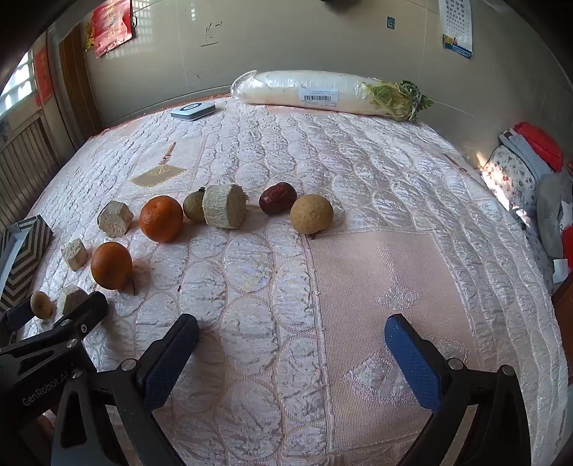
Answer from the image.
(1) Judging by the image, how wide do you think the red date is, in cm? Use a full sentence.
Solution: The physical width of the red date comes out to 2.8 centimetres.
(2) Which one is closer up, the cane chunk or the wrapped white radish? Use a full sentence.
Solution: Of the cane chunk and the wrapped white radish, the camera is closer to the cane chunk.
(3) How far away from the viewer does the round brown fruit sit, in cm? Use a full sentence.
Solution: Looking through the camera, the round brown fruit is about 13.3 centimetres away.
